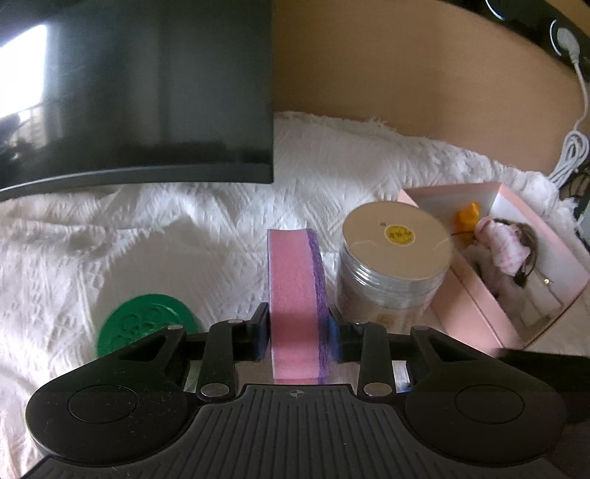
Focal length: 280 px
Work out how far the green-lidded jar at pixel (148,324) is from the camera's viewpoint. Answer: 12.9cm
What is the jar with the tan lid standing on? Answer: A white textured cloth
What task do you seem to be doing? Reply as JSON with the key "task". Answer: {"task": "gripping a pink and purple block-like object"}
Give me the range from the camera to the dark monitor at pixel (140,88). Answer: 18.1cm
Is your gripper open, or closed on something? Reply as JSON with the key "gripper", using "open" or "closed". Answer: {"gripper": "closed"}
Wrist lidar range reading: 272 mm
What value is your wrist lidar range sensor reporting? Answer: 272 mm
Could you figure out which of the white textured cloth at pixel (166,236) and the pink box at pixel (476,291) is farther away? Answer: The white textured cloth
